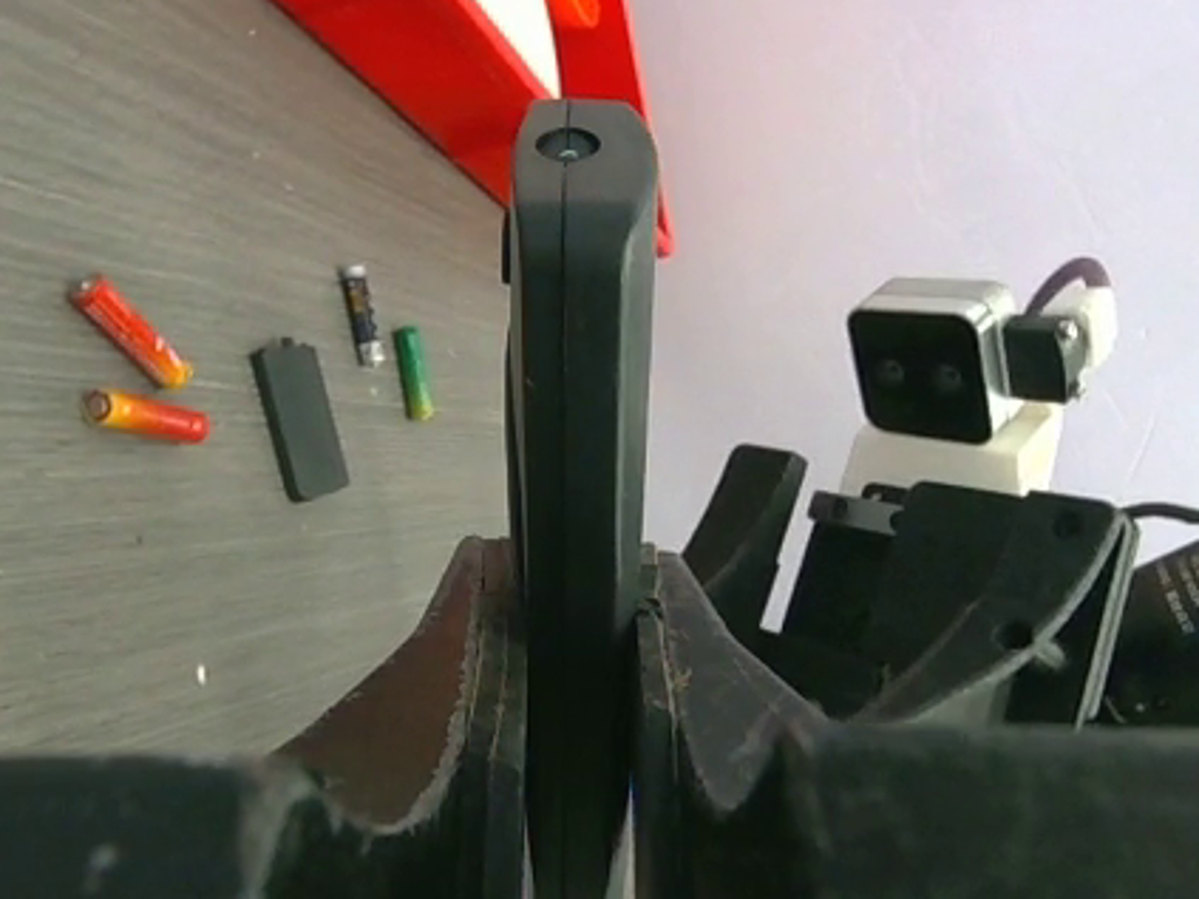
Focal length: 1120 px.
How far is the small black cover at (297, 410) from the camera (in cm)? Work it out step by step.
Physical size ≈ 5.8 cm
Endpoints: (279, 342), (320, 495)
Size in the image = √((320 - 279)² + (495 - 342)²) = 158 px
Distance = focal length × physical size / size in the image = 1120 × 5.8 / 158 = 41.1 cm
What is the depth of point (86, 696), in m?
0.284
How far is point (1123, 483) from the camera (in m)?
0.771
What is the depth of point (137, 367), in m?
0.332
